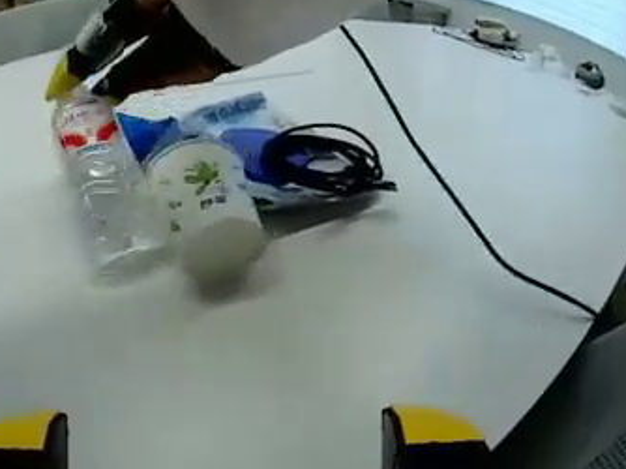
Report the point-to-point distance between the point at (124, 394) and the point at (47, 456). Give it in inches. Format: JSON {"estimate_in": 4.7}
Report the point-to-point distance between the point at (158, 394) and the point at (506, 72). Give it in inches. Format: JSON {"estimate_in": 46.1}
Report the point-to-point distance between the point at (132, 134) and the point at (17, 267). Give it in inches. Format: JSON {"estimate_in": 7.3}
Farther one, the point at (47, 456) or the point at (113, 263)? Format: JSON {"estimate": "point at (113, 263)"}
From where this photo was taken, how far away is the point at (132, 134) in inches? Format: JSON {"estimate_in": 14.2}
is the point at (506, 72) further away than 20 inches from cam
Format: JSON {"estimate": true}
Would you say the point at (158, 394) sits under 10 inches away from the camera? Format: JSON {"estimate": true}
